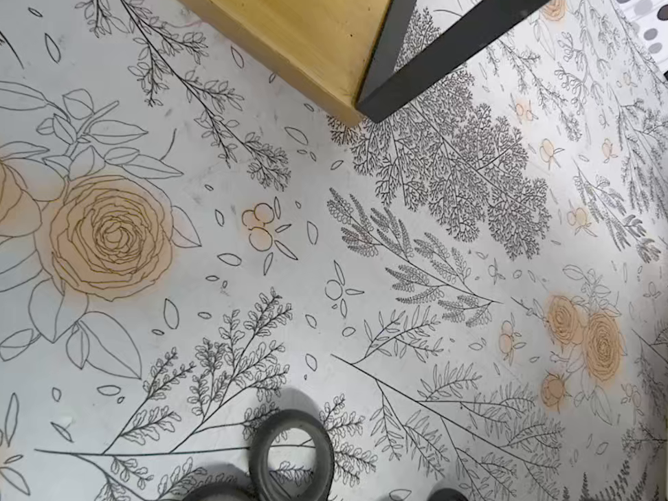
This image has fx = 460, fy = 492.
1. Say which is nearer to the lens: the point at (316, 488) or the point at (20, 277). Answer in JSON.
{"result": "point at (20, 277)"}
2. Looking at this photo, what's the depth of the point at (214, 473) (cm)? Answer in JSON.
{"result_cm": 16.2}
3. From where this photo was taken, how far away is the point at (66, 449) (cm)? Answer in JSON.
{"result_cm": 14.2}
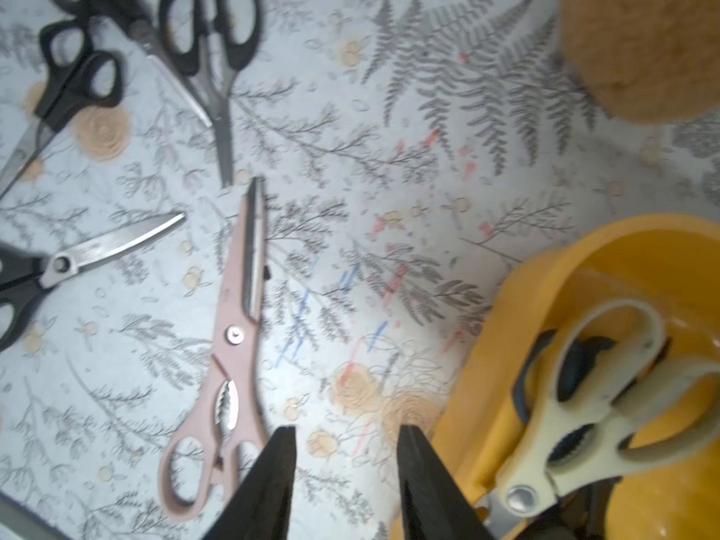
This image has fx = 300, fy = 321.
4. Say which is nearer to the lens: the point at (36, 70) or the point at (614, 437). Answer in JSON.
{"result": "point at (614, 437)"}
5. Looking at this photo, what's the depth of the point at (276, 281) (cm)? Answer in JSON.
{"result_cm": 18.8}
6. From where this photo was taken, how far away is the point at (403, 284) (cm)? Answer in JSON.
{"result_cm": 18.7}
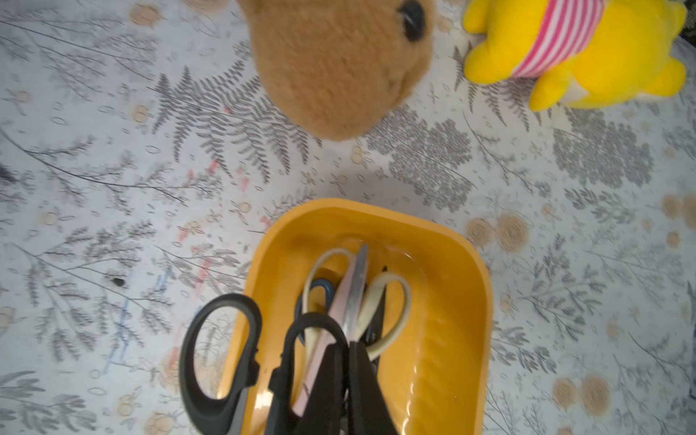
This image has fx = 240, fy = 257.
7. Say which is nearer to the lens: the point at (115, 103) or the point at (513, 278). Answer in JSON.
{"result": "point at (115, 103)"}
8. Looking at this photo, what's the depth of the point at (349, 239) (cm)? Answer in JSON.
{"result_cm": 21.6}
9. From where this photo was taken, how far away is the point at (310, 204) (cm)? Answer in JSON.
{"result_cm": 15.1}
